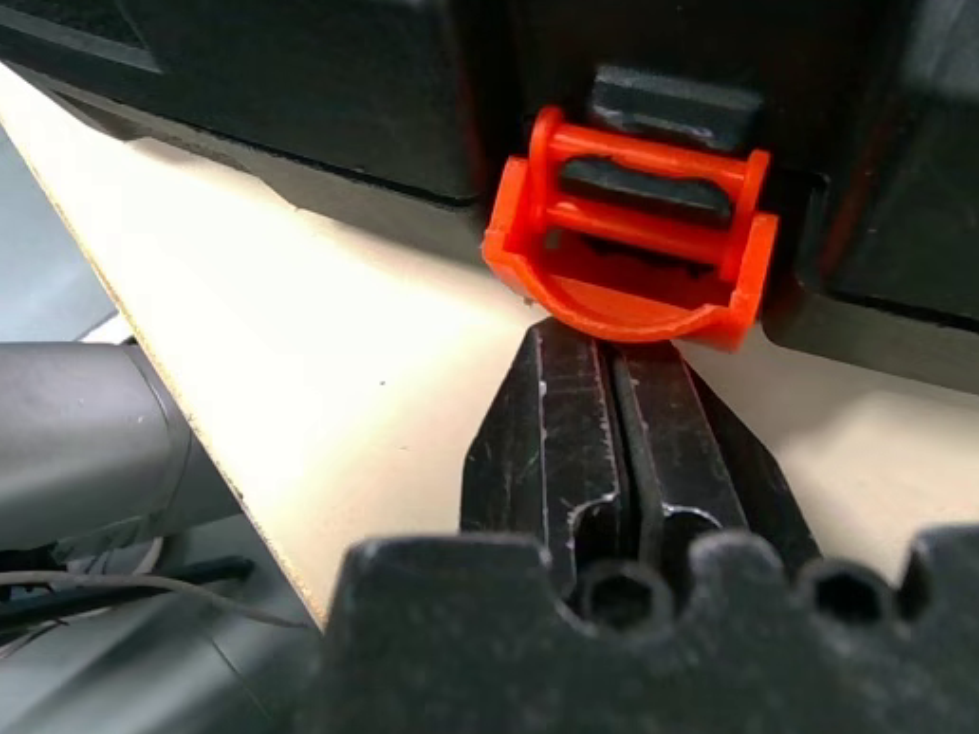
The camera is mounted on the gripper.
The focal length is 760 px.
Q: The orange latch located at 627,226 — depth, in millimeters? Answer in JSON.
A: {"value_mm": 76}
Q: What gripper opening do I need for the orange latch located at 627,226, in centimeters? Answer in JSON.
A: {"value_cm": 2.7}
